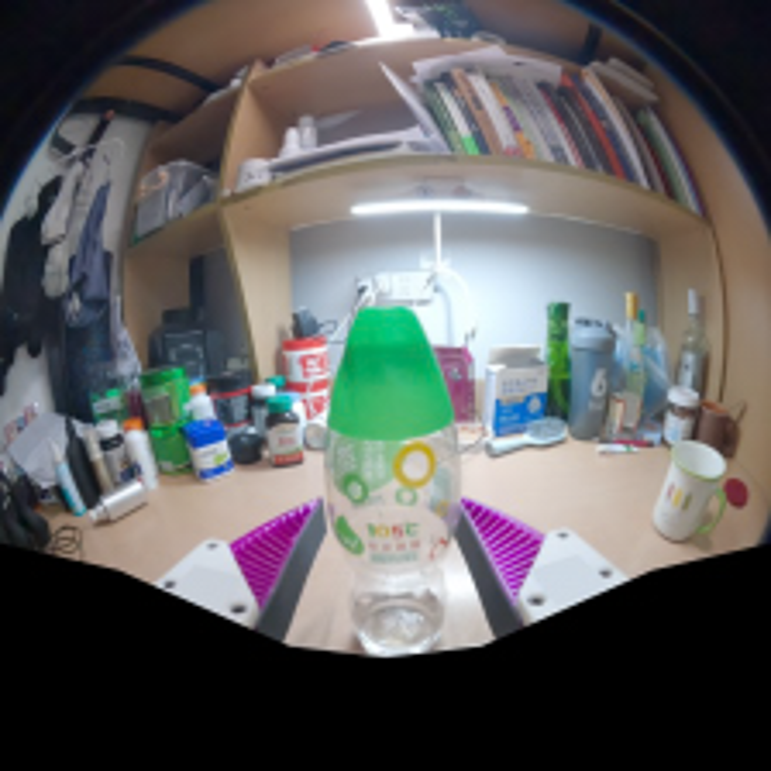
* **the green bottle at (390, 462) observed depth:** 11 cm
* **the green cap at (390, 383) real width:** 4 cm
